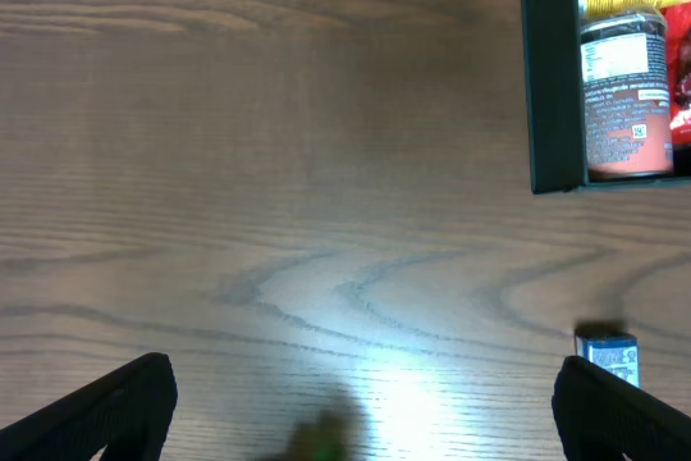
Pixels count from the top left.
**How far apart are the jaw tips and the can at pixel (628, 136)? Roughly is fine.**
My estimate: 26 cm.

